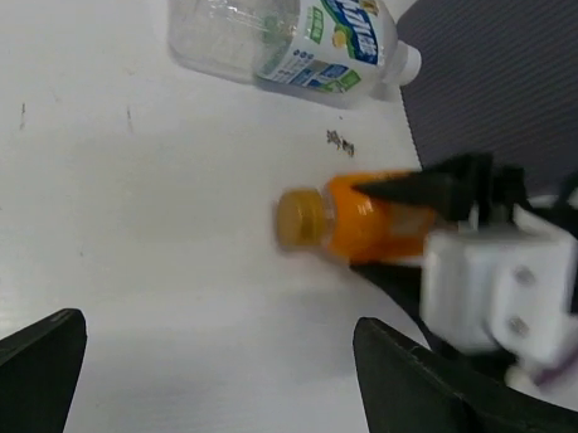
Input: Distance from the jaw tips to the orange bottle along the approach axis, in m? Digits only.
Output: 0.148
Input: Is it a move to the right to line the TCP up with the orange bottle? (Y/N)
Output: Y
